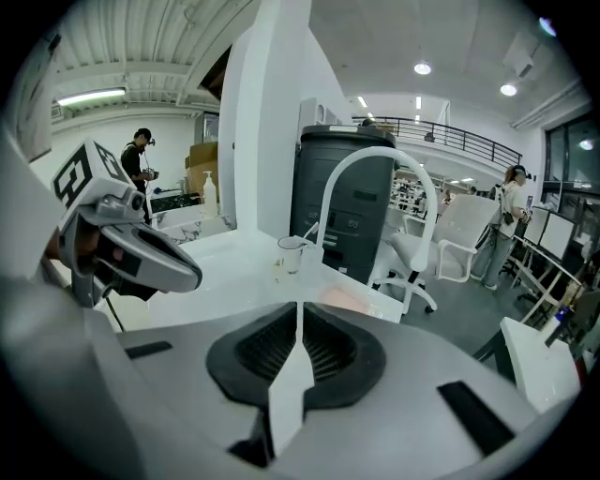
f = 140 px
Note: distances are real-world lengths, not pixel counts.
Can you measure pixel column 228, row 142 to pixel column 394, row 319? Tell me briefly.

Around 173.5 cm.

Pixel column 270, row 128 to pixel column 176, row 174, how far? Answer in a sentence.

They're about 193.9 cm apart.

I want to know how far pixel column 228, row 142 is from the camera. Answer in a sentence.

Its depth is about 118.8 cm.

